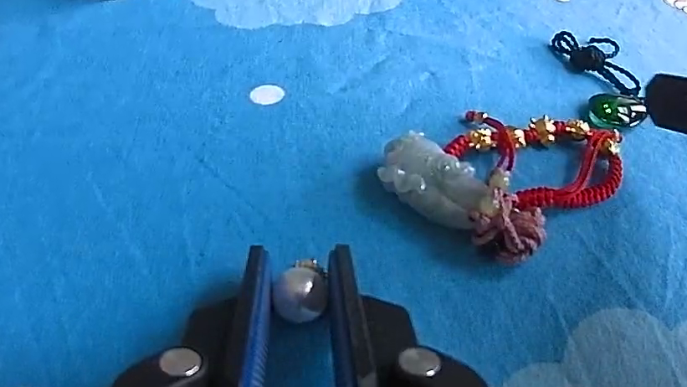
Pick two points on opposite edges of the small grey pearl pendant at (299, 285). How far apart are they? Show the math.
Real size ≈ 1.5 cm
Edge pixels: (299, 261), (299, 323)
Size in the image = 323 - 261 = 62 px
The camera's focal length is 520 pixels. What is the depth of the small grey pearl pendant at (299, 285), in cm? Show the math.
Distance = focal length * real size / size in the image = 520 * 1.5 / 62 = 12.6 cm
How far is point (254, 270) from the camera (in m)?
0.106
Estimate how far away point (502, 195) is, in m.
0.131
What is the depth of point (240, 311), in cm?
9.0
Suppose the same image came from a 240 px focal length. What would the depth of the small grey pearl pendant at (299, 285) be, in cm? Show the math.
Distance = focal length * real size / size in the image = 240 * 1.5 / 62 = 5.8 cm
